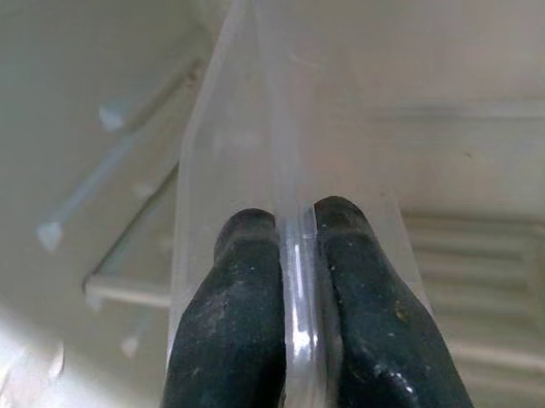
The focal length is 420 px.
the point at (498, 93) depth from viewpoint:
13.9 in
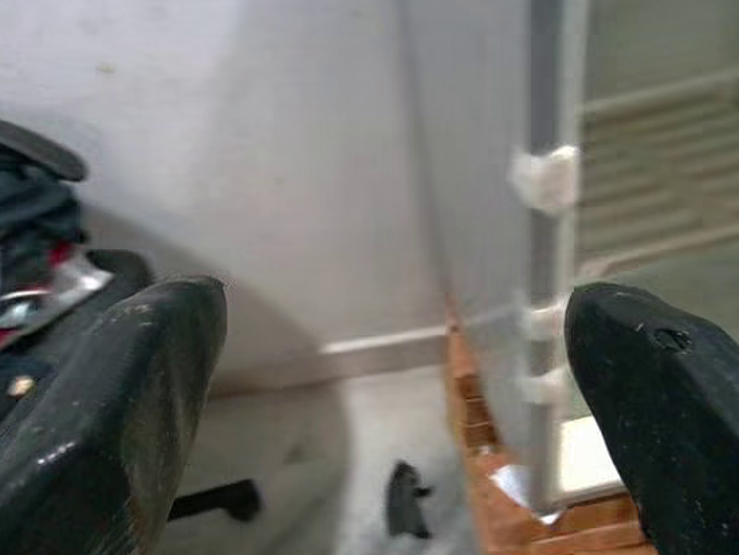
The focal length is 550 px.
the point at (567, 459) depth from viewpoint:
24.5 in
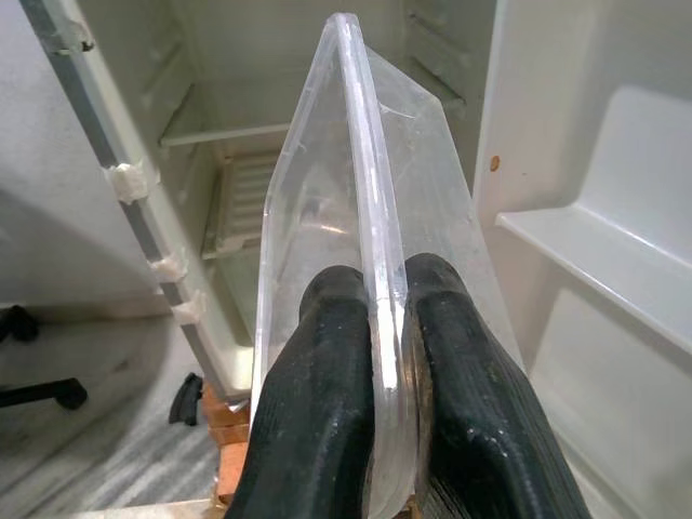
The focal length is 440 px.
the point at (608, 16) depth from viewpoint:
11.6 in
